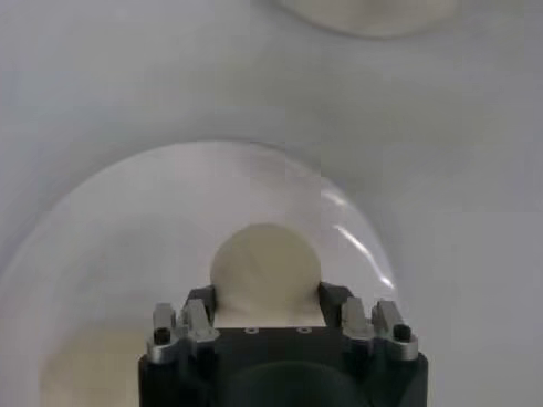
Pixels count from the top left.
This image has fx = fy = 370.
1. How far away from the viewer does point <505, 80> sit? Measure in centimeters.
35.9 centimeters.
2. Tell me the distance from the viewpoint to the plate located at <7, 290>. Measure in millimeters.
236 millimeters.
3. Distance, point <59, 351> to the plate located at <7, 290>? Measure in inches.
2.2 inches.
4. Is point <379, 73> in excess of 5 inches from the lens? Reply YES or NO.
YES.
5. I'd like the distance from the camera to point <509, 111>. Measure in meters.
0.360 meters.
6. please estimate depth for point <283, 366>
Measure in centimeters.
13.4 centimeters.
